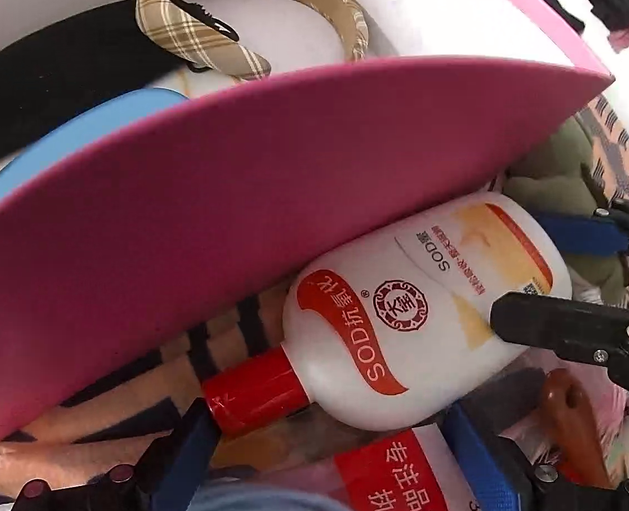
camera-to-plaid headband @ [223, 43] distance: 15.1 cm
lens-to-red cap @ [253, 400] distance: 9.2 cm
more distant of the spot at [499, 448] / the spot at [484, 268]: the spot at [484, 268]
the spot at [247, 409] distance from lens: 9.1 cm
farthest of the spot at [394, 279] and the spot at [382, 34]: the spot at [382, 34]
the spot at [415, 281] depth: 10.5 cm
